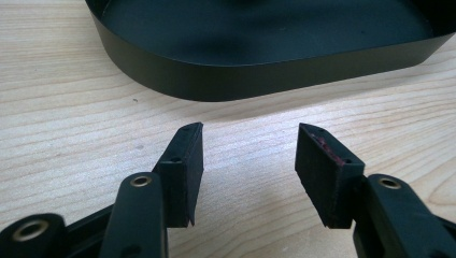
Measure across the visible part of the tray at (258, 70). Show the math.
True span ≈ 23.4 cm
Opposite edges: (105, 51), (435, 51)
Span in the image = 435 − 105 = 330 px
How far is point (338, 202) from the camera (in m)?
0.07
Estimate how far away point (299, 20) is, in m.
0.19
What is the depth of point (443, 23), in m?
0.21
